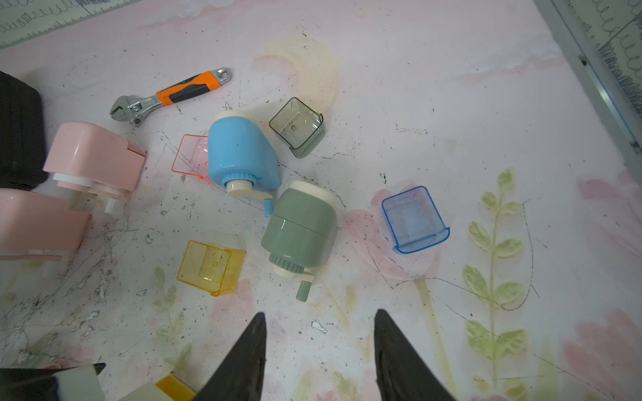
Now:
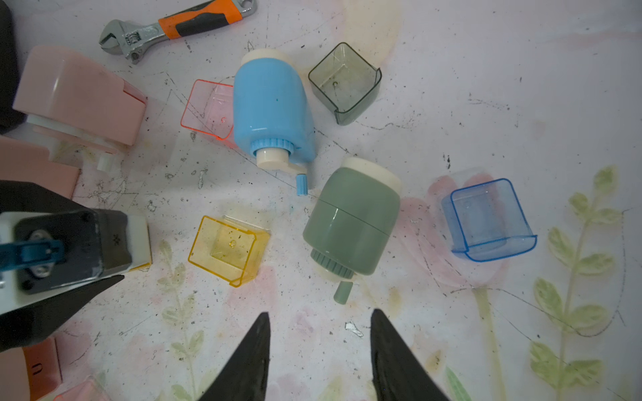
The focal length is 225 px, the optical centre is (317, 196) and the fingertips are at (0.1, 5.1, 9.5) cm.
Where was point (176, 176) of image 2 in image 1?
[169, 212]
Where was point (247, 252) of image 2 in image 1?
[224, 267]
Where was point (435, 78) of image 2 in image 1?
[369, 115]
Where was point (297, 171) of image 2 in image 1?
[263, 197]
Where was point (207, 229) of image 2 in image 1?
[192, 251]
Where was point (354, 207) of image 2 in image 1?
[297, 217]
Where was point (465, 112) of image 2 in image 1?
[394, 138]
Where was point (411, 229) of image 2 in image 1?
[359, 235]
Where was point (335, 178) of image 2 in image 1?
[282, 197]
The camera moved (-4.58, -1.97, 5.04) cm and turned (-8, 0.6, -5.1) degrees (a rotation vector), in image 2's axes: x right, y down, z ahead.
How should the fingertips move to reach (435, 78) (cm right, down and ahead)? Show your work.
Same point in image 1: (369, 115)
Lens distortion: small
Without the rotation = (369, 115) rotated by (8, -0.6, 5.1) degrees = (379, 83)
Parallax in x = 379 − 435 = -56 px
Pixels from centre = 379 − 317 = 62 px
Depth = (focal length × move right − pixels from centre × move ahead) / parallax = (225 × (-4.58) − 62 × 5.04) / (-56) = (-1030.5 − 312.48) / (-56) = -1342.98 / (-56) = 24.0 cm
Right of the camera ≈ 12.7 cm
Down from the camera ≈ -11.7 cm
From the fingertips = (right, down, depth) − fingertips = (12.7, -11.7, 24.0) − (0.1, 5.1, 9.5) = (12.6, -16.8, 14.5) cm
If I closed now, would that point be between the fingertips? no
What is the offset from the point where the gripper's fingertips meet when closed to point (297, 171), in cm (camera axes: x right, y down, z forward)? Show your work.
Same point in image 1: (263, 197)
Lens distortion: small
Without the rotation = (263, 197) rotated by (8, -0.6, 5.1) degrees = (261, 160)
Parallax in x = 261 − 297 = -36 px
Pixels from centre = 261 − 317 = -56 px
Depth = (focal length × move right − pixels from centre × move ahead) / parallax = (225 × (-4.58) − (-56) × 5.04) / (-36) = (-1030.5 − (-282.24)) / (-36) = -748.26 / (-36) = 20.8 cm
Right of the camera ≈ -1.8 cm
Down from the camera ≈ -2.1 cm
From the fingertips = (right, down, depth) − fingertips = (-1.8, -2.1, 20.8) − (0.1, 5.1, 9.5) = (-1.9, -7.2, 11.3) cm
If I closed now, would that point be between the fingertips? no
